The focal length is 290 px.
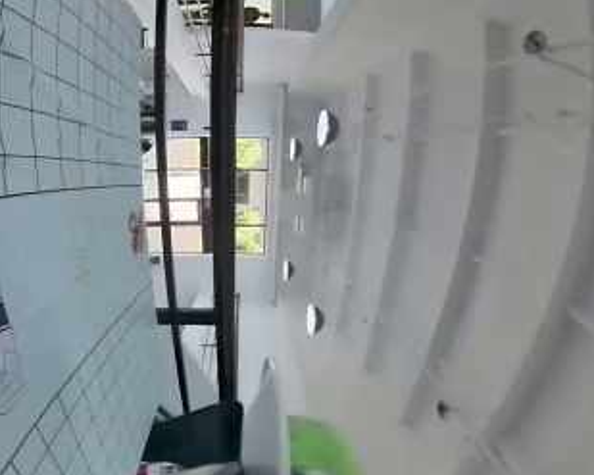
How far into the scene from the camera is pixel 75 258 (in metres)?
0.42

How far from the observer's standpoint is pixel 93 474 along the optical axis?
335 millimetres

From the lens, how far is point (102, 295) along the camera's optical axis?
51.2cm

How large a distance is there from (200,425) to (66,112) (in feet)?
3.40

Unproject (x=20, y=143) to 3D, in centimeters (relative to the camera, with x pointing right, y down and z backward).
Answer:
(-34.7, -15.1, -28.8)

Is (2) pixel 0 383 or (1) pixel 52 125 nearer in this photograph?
(2) pixel 0 383

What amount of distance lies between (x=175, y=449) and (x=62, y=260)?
0.84 meters

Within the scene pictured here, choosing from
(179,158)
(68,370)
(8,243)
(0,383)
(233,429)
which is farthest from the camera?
(179,158)

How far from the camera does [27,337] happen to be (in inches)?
10.61

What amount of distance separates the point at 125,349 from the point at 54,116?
1.741 ft

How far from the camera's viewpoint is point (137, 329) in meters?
0.69

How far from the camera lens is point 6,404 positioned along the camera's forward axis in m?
0.20

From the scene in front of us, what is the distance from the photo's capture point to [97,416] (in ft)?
1.32

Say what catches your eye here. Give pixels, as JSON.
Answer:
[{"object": "vegetable", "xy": [325, 452]}]

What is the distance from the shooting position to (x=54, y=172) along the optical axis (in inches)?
14.68

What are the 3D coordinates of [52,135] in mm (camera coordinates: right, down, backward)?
(-360, -183, -363)

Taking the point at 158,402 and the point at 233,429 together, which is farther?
the point at 233,429

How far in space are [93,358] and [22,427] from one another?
0.746 feet
